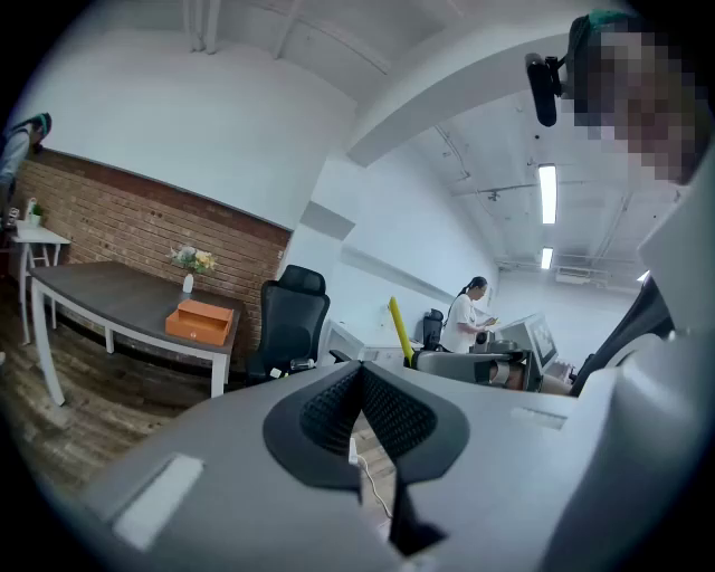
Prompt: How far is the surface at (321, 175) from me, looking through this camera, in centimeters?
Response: 108 cm.

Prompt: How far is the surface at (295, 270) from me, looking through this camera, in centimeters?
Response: 111 cm.

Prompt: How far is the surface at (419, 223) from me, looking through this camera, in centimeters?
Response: 204 cm.

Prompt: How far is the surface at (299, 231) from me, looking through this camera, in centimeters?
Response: 120 cm.

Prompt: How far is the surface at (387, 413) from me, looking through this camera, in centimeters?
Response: 7 cm.

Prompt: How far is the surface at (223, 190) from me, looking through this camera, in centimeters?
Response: 90 cm.

